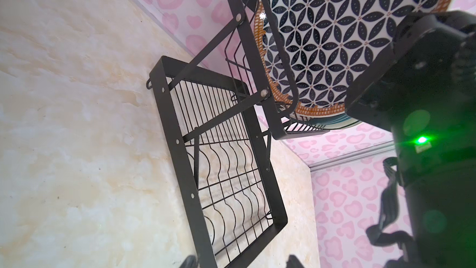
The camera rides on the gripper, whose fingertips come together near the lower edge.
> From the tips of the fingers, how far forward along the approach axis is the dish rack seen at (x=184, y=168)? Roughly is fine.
0.22 meters.
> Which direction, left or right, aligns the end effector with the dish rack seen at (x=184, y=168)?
Left.
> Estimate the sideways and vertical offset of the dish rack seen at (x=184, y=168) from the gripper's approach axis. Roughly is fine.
0.10 meters to the left; 0.07 meters down.
